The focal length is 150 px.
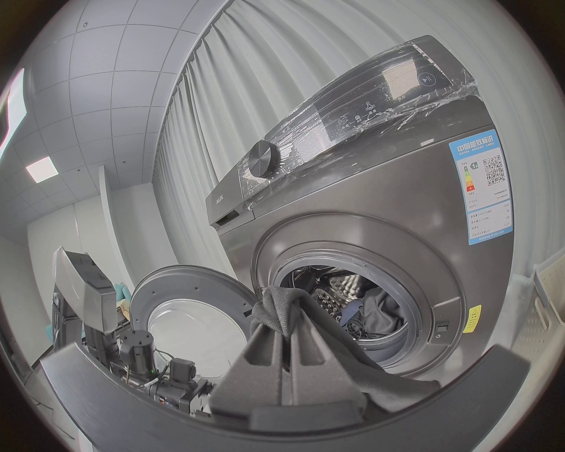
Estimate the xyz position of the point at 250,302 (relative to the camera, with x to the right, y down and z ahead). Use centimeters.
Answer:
(-8.3, 19.9, 36.4)

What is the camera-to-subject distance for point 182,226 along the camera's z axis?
2.275 m

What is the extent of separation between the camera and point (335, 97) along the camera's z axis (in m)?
0.145

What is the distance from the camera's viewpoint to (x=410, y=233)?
0.147 metres

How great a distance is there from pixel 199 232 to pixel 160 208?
275.5cm

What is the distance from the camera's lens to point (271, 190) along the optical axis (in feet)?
0.814

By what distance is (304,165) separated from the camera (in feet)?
0.636

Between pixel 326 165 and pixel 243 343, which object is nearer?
pixel 326 165

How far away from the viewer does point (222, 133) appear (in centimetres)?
104.2

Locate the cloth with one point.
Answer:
(330, 341)

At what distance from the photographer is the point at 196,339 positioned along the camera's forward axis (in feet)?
1.038

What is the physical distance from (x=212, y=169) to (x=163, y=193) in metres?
2.512

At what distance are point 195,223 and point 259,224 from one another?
1880 millimetres

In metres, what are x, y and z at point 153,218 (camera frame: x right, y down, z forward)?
(-3.340, -0.179, 3.214)

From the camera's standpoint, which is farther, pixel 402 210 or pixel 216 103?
pixel 216 103

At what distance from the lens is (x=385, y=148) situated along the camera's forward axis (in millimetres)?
133

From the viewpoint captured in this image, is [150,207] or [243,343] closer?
[243,343]

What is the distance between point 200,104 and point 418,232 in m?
1.812
